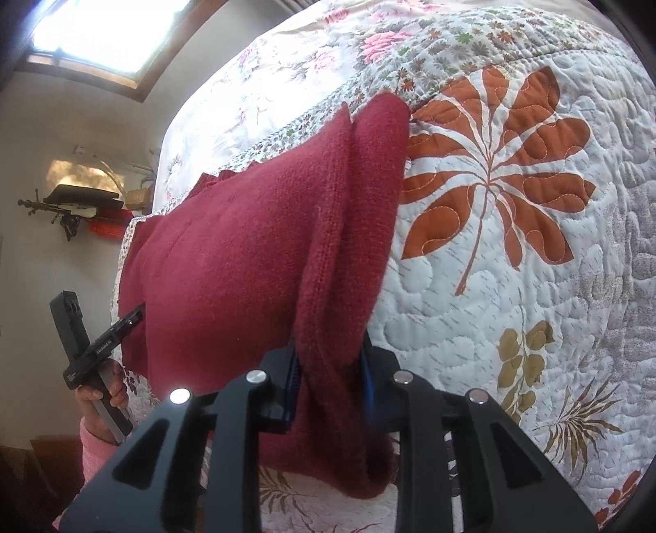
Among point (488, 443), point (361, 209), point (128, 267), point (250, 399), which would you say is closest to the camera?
point (488, 443)

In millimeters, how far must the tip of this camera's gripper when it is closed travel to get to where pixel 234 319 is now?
57

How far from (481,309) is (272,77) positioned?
777 millimetres

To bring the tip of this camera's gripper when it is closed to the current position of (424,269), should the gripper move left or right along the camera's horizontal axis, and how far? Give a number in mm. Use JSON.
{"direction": "right", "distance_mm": 44}

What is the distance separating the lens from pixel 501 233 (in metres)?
0.11

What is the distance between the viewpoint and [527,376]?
0.386 ft

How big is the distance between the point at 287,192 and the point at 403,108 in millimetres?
90

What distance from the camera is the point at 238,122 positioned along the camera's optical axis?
62.4cm

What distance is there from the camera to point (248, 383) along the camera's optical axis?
7.3 cm

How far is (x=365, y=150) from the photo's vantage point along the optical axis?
0.377ft

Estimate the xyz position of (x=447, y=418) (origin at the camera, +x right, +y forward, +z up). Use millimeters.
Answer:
(37, 62, -46)

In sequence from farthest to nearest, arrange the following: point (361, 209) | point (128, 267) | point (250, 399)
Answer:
point (128, 267) > point (361, 209) > point (250, 399)

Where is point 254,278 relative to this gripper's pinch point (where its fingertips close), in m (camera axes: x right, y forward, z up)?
(-0.042, 0.002, 0.032)

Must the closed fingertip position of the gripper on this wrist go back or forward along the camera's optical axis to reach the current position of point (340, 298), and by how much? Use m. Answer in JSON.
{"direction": "back", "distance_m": 0.027}

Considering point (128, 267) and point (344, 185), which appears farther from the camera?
point (128, 267)

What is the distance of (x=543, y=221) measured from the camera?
4.31 inches

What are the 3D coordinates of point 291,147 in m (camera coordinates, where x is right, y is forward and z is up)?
(-0.052, 0.316, 0.169)

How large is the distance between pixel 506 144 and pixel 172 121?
5.087ft

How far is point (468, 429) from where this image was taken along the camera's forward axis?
2.16 inches

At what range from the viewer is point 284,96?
51.0 centimetres

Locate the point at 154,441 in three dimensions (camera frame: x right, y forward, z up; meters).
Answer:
(-0.051, 0.047, -0.050)

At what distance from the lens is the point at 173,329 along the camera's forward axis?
0.17 metres

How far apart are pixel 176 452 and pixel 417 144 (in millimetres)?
173

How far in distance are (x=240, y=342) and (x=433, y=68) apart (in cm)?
23.9

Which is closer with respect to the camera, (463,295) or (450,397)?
(450,397)

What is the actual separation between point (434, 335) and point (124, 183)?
3091 millimetres
